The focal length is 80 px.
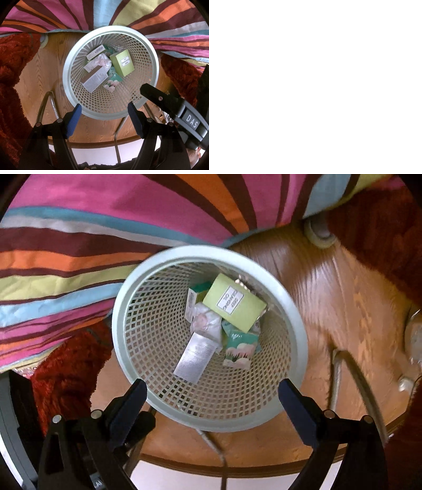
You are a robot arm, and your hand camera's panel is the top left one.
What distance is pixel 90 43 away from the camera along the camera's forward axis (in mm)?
159

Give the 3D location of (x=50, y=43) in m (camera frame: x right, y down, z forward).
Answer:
(-0.258, -0.199, 0.285)

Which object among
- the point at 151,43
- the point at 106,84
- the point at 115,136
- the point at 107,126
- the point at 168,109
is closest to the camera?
the point at 168,109

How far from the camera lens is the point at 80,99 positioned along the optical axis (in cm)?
20.9

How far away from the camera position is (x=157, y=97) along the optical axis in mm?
81

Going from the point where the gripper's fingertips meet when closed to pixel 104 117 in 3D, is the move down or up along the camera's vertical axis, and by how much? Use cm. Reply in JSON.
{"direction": "down", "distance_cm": 5.9}

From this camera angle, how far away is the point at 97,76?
24.8cm

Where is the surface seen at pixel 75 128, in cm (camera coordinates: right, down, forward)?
(-23.8, 35.8, 56.4)

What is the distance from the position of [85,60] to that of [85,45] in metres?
0.175

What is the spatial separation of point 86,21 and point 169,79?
741mm

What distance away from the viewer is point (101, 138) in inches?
27.40

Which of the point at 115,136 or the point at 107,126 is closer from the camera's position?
the point at 107,126

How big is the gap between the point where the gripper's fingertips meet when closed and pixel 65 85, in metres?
0.096

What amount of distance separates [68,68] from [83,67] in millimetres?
172

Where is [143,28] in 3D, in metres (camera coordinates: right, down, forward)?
(0.074, -0.109, 0.113)

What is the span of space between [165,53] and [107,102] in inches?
13.00

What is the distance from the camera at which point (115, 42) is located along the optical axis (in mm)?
232

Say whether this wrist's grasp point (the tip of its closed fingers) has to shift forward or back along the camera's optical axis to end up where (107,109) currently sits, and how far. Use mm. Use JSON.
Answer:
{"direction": "forward", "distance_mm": 120}

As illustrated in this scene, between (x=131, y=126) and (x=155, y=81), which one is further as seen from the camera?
(x=131, y=126)

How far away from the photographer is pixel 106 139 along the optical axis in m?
0.729

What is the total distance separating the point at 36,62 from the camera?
0.989ft

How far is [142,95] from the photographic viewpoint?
9.47 inches

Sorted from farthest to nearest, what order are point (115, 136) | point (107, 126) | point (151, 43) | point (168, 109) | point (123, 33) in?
point (115, 136) > point (107, 126) > point (151, 43) > point (123, 33) > point (168, 109)

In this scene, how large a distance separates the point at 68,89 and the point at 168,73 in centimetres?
37.3

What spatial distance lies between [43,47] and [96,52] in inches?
10.42

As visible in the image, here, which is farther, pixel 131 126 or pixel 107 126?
pixel 131 126

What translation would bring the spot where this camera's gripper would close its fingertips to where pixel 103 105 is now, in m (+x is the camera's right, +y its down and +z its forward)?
(-0.005, 0.030, 0.129)
